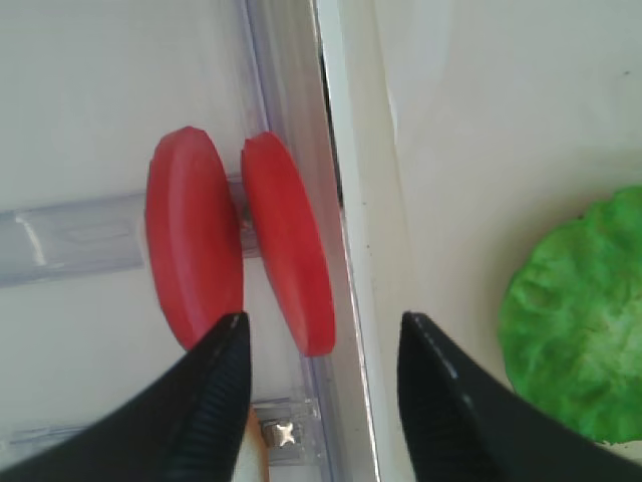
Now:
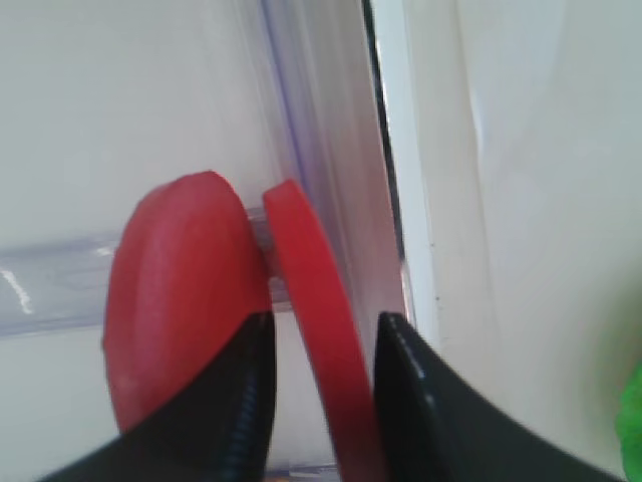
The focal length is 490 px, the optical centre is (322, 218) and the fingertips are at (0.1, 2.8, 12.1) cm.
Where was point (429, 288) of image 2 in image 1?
[362, 237]
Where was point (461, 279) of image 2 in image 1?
[385, 229]
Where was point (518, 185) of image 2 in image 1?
[423, 157]
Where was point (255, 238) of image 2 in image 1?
[230, 195]
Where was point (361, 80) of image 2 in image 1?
[312, 77]
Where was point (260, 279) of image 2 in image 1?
[234, 230]
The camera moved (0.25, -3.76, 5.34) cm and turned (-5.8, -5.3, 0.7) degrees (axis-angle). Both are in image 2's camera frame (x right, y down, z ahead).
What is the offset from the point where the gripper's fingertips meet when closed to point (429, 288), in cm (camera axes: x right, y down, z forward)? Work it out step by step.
Match in image 1: (362, 237)
Lens distortion: small
With the camera's turn undone = (362, 237) rotated by (5.8, 5.3, -0.7) degrees = (408, 186)
Parallax in y = 186 - 288 = -102 px
Pixels from centre = 186 - 218 = -32 px
Depth = (focal length × move down - pixels from centre × move ahead) / parallax = (490 × (-3.76) - (-32) × 5.34) / (-102) = (-1842.4 - (-170.88)) / (-102) = -1671.52 / (-102) = 16.4 cm
Right of the camera = (x - centre x) × depth / focal length = (429 - 322) × 16.4 / 490 = 3.6 cm
Down from the camera = (y - centre y) × depth / focal length = (288 - 218) × 16.4 / 490 = 2.3 cm
Offset = (right, down, depth) - fingertips = (3.6, 2.3, 16.4) - (0.1, 2.8, 12.1) = (3.5, -0.5, 4.3) cm
Between the fingers? no
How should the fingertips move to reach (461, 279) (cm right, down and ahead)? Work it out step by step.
Match in image 1: (385, 229)
Lens distortion: small
With the camera's turn undone = (385, 229) rotated by (5.8, 5.3, -0.7) degrees = (432, 178)
Parallax in y = 178 - 279 = -101 px
Pixels from centre = 178 - 218 = -40 px
Depth = (focal length × move down - pixels from centre × move ahead) / parallax = (490 × (-3.76) - (-40) × 5.34) / (-101) = (-1842.4 - (-213.6)) / (-101) = -1628.8 / (-101) = 16.1 cm
Right of the camera = (x - centre x) × depth / focal length = (461 - 322) × 16.1 / 490 = 4.6 cm
Down from the camera = (y - centre y) × depth / focal length = (279 - 218) × 16.1 / 490 = 2.0 cm
Offset = (right, down, depth) - fingertips = (4.6, 2.0, 16.1) - (0.1, 2.8, 12.1) = (4.5, -0.8, 4.0) cm
Between the fingers? no
